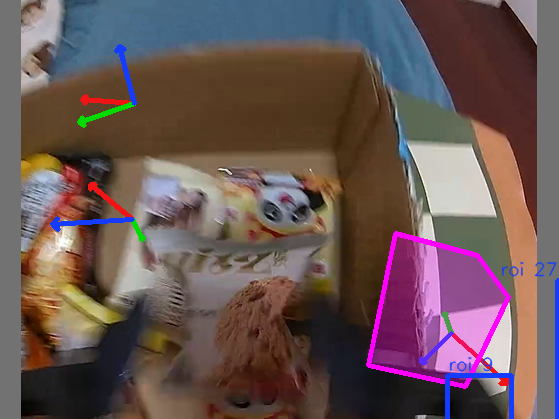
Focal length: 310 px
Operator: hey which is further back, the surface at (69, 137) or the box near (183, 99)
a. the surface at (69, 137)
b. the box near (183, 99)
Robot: a. the surface at (69, 137)
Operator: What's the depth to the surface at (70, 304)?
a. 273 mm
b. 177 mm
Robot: b. 177 mm
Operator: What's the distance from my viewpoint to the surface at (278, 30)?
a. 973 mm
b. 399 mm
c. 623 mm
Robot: c. 623 mm
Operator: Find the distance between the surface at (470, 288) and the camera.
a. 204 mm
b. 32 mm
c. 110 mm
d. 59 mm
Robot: a. 204 mm
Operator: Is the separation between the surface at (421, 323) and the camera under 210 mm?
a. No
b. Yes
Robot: b. Yes
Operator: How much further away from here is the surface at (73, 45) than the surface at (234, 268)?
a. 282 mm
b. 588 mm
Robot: b. 588 mm
